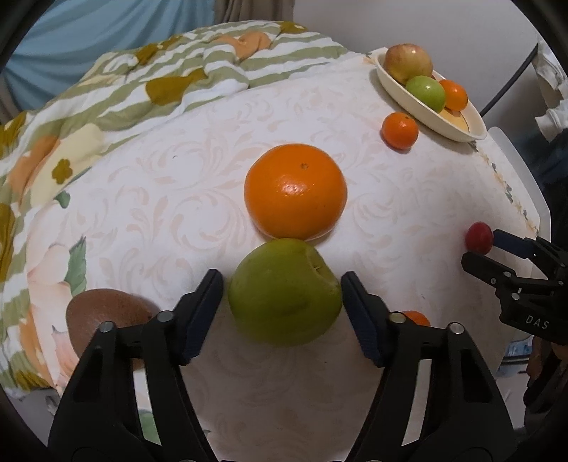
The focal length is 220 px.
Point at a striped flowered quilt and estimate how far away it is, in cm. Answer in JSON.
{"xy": [107, 117], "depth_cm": 37.9}
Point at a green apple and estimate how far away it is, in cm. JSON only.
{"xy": [284, 291], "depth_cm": 7.7}
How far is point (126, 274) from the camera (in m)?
0.117
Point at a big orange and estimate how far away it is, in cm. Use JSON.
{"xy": [295, 191], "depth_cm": 10.2}
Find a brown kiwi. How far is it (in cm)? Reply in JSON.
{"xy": [104, 304], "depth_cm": 7.9}
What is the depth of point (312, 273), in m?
0.083
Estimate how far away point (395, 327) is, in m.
0.064
